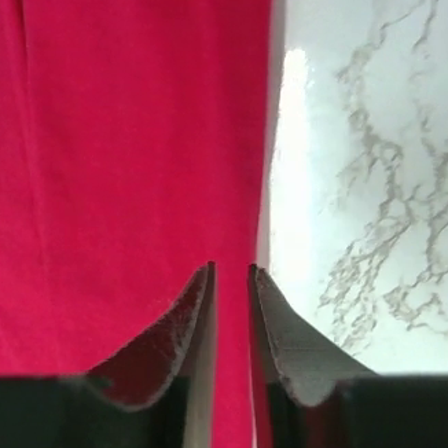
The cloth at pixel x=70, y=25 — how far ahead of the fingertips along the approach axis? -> About 12 cm.
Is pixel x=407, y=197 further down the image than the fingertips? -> No.
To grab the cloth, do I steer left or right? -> Left.
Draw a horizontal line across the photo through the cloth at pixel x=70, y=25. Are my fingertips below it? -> Yes.
